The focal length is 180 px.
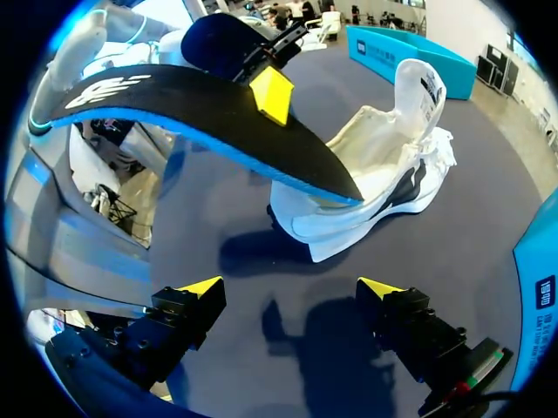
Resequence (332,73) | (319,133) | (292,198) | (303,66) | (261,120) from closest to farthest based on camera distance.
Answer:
(261,120), (292,198), (319,133), (332,73), (303,66)

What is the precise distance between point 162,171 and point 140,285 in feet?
4.411

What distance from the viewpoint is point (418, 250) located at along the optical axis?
186 millimetres

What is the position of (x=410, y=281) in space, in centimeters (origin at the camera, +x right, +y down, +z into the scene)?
(14.1, 8.0, 17.4)

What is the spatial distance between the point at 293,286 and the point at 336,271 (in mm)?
54

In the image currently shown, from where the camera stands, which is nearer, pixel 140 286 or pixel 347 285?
pixel 347 285

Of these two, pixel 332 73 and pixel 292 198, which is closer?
pixel 292 198

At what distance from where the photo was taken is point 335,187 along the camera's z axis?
112 millimetres

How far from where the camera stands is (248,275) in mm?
221

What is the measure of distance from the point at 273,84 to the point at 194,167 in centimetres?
31.1

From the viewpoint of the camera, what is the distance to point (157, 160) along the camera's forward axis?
1.321 m

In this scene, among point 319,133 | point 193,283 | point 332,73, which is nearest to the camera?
point 193,283

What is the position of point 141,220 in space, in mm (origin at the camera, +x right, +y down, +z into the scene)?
(-1536, 68, 1427)

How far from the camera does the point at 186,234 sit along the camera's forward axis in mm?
272

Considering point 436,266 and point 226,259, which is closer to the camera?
point 436,266

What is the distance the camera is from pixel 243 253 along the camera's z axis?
236 millimetres

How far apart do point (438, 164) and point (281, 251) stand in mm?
232

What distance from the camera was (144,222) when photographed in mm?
1399

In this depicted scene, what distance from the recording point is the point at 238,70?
133 millimetres

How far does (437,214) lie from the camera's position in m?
0.198

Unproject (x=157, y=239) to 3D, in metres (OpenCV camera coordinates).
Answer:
(-0.259, 0.048, 0.285)

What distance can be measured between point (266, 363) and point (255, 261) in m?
0.136

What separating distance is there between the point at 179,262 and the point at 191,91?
27.0 centimetres
